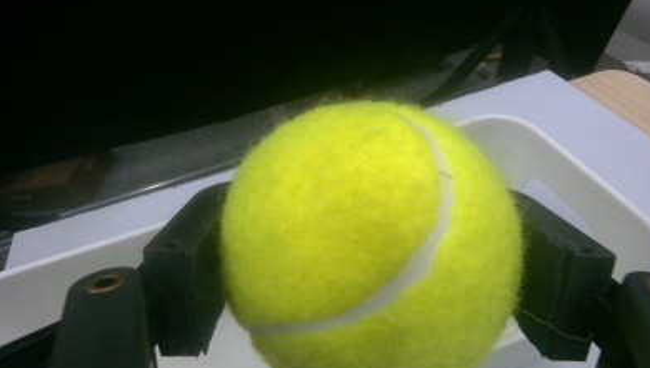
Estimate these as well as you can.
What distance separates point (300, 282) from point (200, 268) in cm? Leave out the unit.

2.1

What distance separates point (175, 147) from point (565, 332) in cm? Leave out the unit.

144.0

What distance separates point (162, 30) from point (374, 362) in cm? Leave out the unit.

102.9

